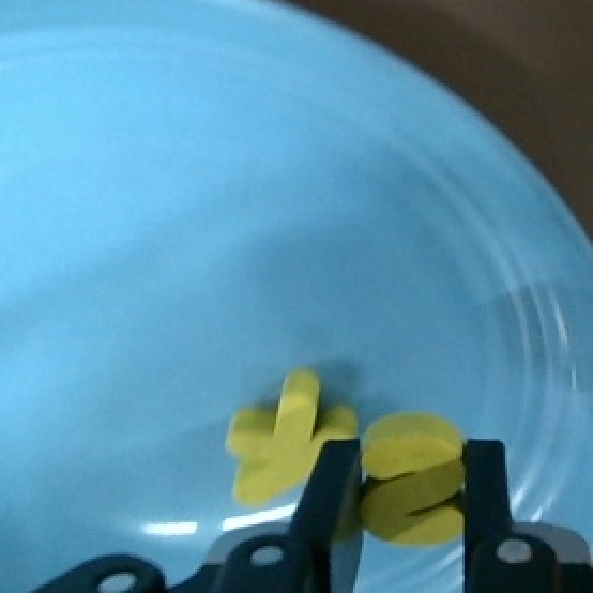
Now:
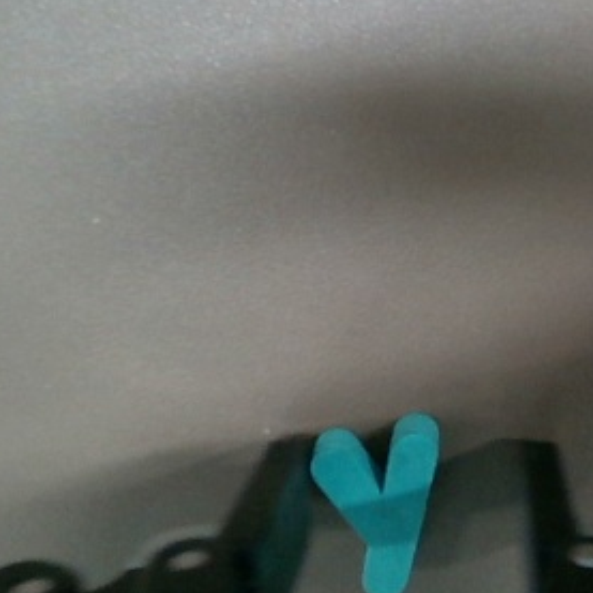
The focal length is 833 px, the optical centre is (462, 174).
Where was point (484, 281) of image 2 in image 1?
out of view
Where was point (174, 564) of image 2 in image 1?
on the gripper
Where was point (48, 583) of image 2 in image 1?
on the gripper
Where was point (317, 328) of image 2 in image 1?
out of view
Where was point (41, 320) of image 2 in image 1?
out of view
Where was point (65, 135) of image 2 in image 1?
out of view
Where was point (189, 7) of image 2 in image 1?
out of view
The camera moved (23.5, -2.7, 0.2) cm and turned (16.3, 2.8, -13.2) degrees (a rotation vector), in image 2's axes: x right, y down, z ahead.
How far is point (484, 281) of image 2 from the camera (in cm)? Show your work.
Match in image 1: out of view, so can't triangulate
Estimated depth ≈ 14.9 cm
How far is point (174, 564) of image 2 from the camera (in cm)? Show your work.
Match in image 1: it moves with the camera, so can't triangulate
Estimated depth ≈ 11.5 cm
